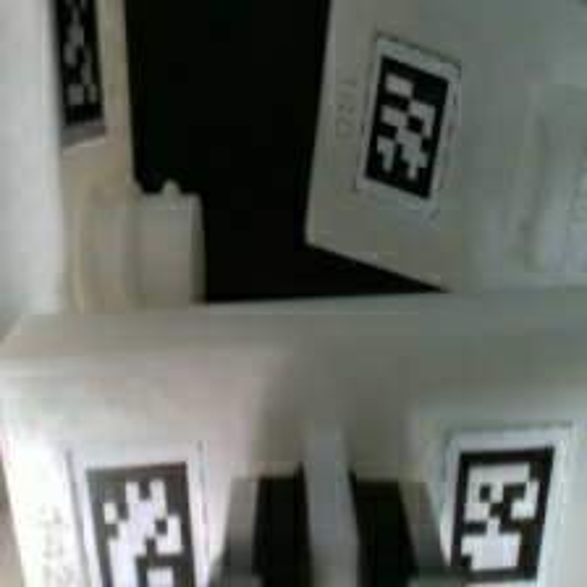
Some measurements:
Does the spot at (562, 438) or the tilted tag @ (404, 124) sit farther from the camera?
That's the tilted tag @ (404, 124).

